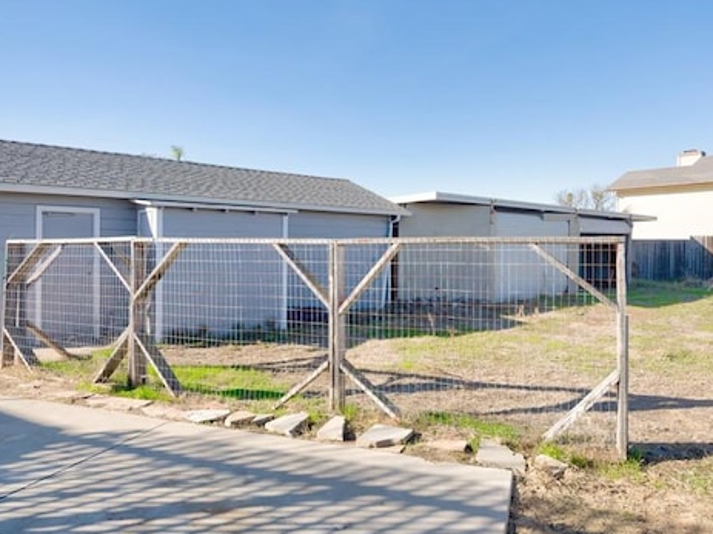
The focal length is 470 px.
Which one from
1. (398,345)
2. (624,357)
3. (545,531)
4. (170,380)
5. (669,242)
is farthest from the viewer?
(669,242)

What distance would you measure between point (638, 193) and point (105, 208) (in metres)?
24.9

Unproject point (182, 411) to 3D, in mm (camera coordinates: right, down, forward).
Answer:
(-1693, 1417, 4743)

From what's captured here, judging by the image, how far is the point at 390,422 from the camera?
13.7ft

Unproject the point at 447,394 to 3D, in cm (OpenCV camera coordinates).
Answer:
(103, 144, 525)

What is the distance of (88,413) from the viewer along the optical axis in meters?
4.78

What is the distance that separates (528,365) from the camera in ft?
21.9

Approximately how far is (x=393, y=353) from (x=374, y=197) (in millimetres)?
7868

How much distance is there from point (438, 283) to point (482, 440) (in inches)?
412

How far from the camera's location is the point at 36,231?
8.58m

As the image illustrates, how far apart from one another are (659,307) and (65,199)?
570 inches

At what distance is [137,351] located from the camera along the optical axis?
5.54 metres

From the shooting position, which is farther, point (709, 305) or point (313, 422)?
point (709, 305)

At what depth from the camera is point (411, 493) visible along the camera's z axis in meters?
2.99

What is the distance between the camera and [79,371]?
633cm

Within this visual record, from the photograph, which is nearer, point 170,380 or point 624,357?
point 624,357

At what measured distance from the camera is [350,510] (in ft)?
9.24

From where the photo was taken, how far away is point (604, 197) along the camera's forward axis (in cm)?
3816

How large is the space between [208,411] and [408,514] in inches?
103

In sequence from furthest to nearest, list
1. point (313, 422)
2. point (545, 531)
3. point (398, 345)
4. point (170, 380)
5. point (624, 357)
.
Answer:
1. point (398, 345)
2. point (170, 380)
3. point (313, 422)
4. point (624, 357)
5. point (545, 531)

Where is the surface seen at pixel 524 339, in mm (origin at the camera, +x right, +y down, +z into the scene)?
(3178, 1363, 8655)

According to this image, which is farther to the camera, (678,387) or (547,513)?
(678,387)

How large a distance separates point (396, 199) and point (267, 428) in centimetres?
1053
